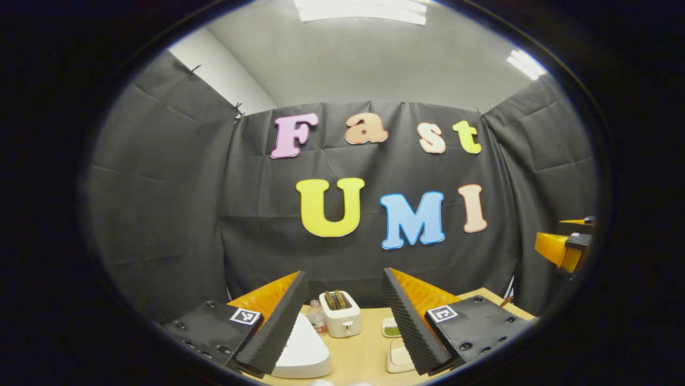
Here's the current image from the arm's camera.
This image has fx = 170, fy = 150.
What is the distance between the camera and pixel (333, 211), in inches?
I'd estimate 34.8 in.
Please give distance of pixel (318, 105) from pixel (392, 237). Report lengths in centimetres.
About 108.8 cm, straight-line.
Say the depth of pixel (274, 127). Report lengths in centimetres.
Approximately 103.5 cm.
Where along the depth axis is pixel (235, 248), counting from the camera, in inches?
32.9 in from the camera.
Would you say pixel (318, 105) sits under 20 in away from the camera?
no
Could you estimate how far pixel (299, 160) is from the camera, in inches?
Depth: 37.8 in.
